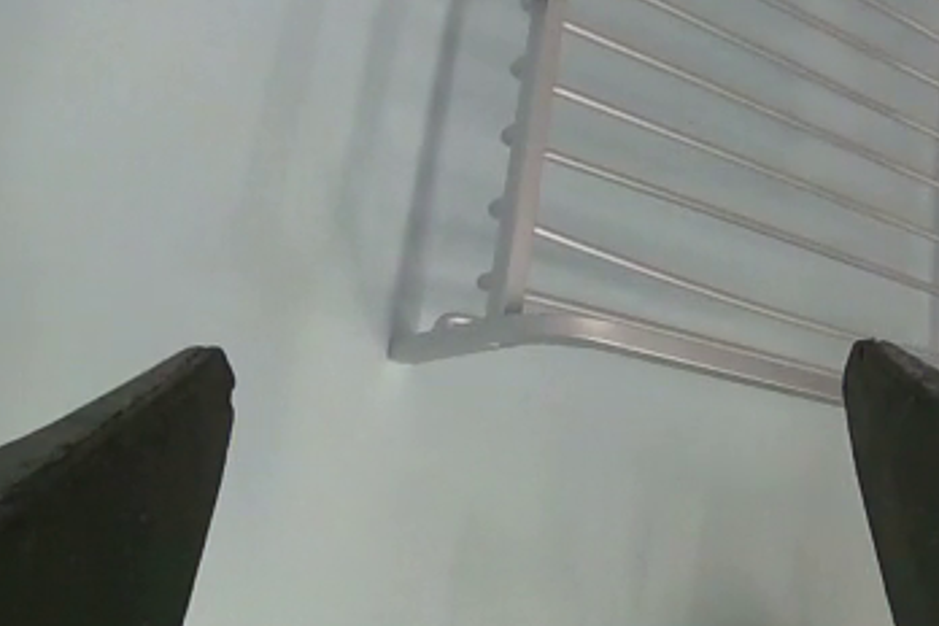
right shift needed to reach the rack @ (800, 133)? True or false?
True
How far does the hand need to go straight ahead to be even with the rack? In millimeters, please. Reply in plain English.
Along where the gripper points, the separation between its tips and the rack is 257 millimeters.
